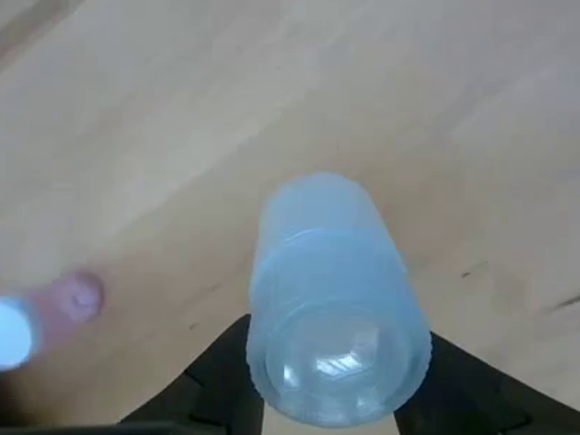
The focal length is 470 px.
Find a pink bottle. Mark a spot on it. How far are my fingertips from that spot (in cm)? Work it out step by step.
Where the fingertips would meet: pixel (328, 341), depth ≈ 11.0 cm
Pink bottle: pixel (20, 325), depth ≈ 17.6 cm
Ahead = object depth - fingertip depth = 17.6 - 11.0 = 6.6 cm
Right of the fingertips ≈ -11.1 cm
Down from the fingertips ≈ 0.6 cm
Straight-line distance = √(ahead² + right² + down²) = √(6.6² + (-11.1)² + 0.6²) = 12.9 cm
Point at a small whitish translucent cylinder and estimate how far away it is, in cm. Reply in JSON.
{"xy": [340, 339], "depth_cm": 7.5}
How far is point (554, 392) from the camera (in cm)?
22.0
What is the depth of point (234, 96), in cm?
21.5
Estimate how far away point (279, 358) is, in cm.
7.5
